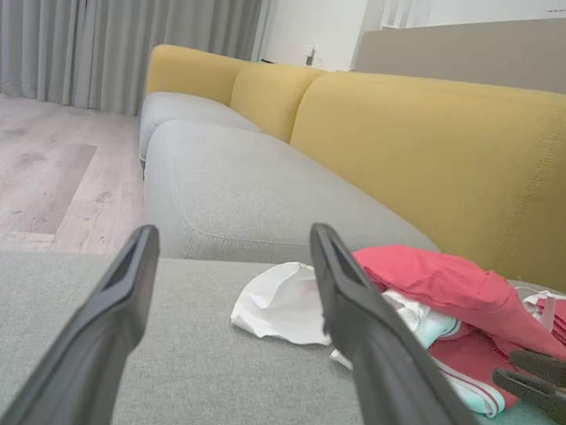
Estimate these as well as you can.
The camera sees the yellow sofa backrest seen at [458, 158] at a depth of 87.5 centimetres.
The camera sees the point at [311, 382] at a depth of 28.3 centimetres.
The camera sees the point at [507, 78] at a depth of 115.7 centimetres.
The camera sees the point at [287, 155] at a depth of 122.0 centimetres.
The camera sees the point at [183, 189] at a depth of 75.8 centimetres.
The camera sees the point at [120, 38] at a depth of 313.4 centimetres.
